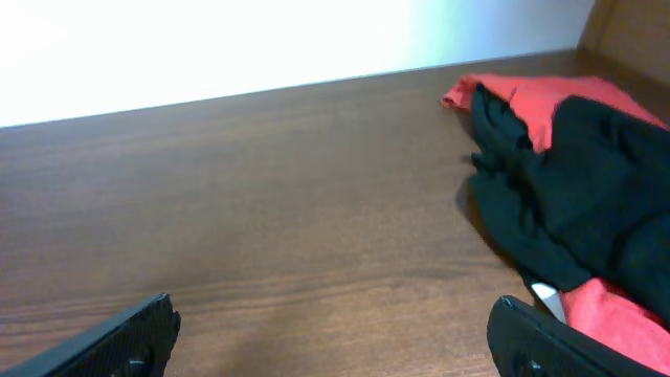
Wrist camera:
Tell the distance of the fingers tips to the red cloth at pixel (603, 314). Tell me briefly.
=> approx 9 inches
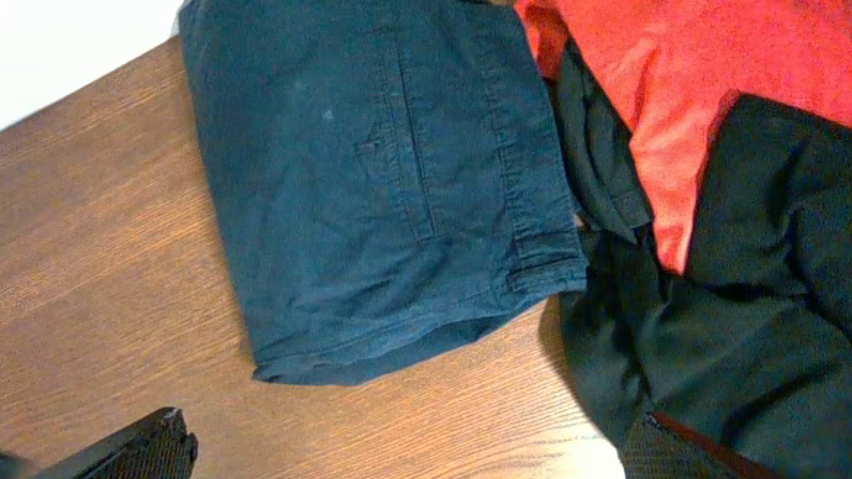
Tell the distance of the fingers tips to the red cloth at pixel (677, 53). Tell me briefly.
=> approx 13 inches
